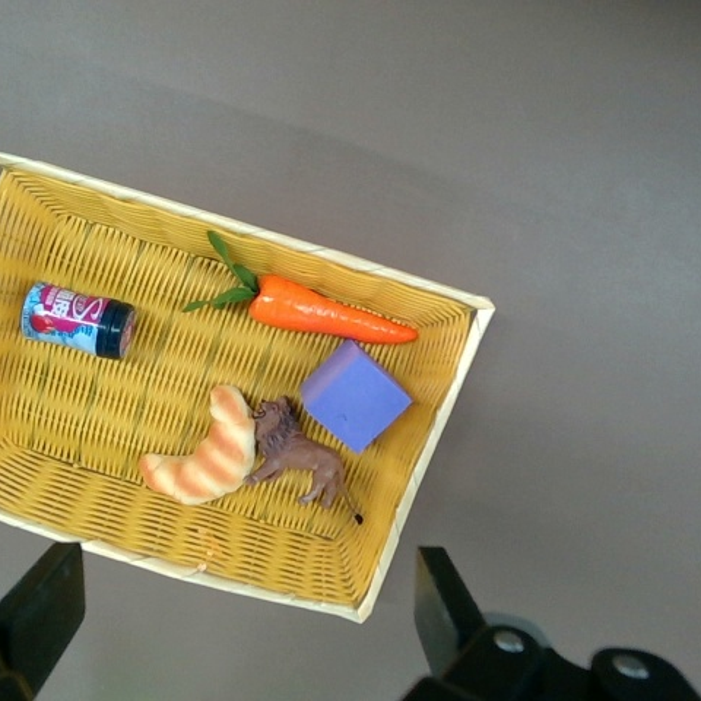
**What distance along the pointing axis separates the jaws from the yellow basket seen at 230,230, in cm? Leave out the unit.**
26.4

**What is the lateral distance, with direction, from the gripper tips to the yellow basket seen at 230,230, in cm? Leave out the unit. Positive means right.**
-3.2

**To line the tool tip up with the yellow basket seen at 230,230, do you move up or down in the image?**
up

